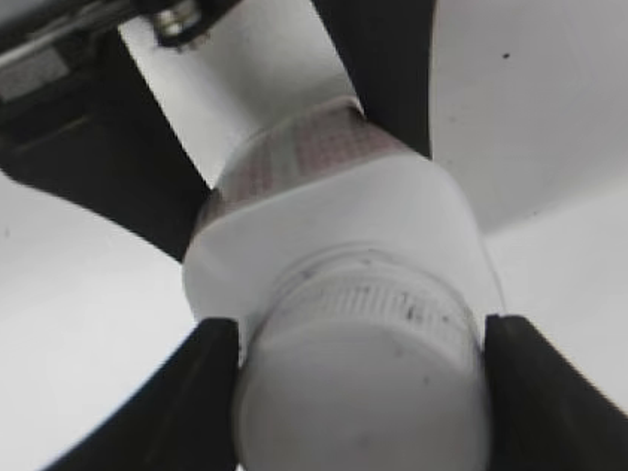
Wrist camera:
> what is distance of pixel (555, 5) to the camera
A rough figure will do.
21 centimetres
> Which is nearest the camera out of pixel (451, 345) and pixel (482, 117)?
pixel (451, 345)
> I want the depth gap: how far behind pixel (536, 424) is pixel (99, 236)? A rough figure will do.
14 centimetres
> Camera distance of pixel (49, 356)? A rough figure will do.
25 centimetres
